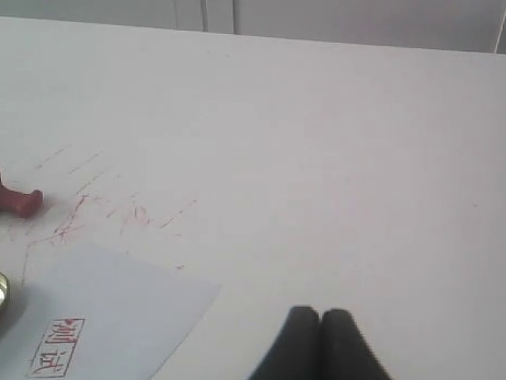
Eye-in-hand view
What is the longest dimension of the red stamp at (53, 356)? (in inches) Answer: I'd guess 1.4 in.
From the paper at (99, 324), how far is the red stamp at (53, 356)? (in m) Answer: Roughly 0.028 m.
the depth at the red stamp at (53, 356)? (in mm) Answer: I'd estimate 294 mm.
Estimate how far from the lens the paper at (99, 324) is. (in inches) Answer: 12.3 in.
